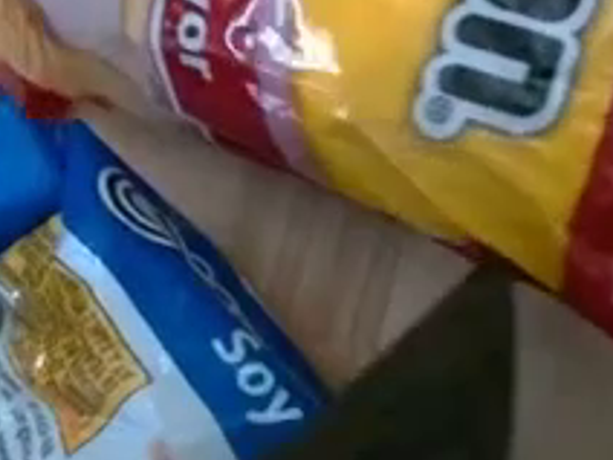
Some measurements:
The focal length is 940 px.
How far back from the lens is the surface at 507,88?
~0.089 m
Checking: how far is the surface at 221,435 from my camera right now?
~0.101 m
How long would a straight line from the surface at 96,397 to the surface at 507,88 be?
~0.055 m
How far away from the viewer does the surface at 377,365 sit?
~0.078 m
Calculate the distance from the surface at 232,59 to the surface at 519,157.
~0.033 m
